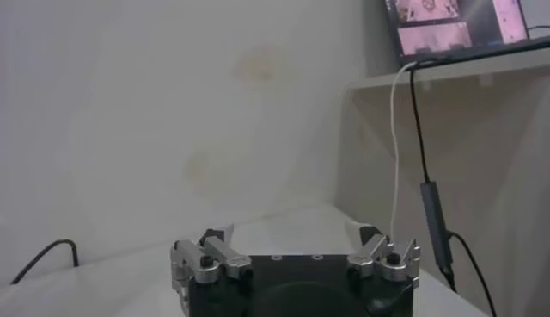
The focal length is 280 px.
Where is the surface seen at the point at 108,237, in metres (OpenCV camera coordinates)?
(-0.334, 0.145, 0.556)

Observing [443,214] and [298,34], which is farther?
[443,214]

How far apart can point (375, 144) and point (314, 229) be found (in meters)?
0.277

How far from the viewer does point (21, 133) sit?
0.494 meters

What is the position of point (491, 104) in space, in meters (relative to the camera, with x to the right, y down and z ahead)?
(0.574, -0.158, 0.752)

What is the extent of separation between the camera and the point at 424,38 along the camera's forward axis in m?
0.598

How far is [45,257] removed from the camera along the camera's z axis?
526 mm

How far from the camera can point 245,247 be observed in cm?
52.1

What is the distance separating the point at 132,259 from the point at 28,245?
190mm

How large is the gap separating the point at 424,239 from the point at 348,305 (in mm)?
739

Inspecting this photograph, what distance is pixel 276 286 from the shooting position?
0.456 ft

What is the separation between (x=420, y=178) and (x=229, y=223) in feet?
1.605

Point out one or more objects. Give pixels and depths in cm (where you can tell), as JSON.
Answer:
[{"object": "laptop", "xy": [455, 21], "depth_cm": 62.1}, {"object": "hanging cable", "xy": [429, 207]}]

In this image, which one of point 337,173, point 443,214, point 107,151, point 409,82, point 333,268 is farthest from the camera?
point 443,214

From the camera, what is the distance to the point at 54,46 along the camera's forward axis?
48.7 cm

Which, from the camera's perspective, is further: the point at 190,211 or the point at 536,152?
the point at 536,152

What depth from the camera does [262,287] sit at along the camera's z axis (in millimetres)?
139

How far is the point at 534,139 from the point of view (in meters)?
0.817
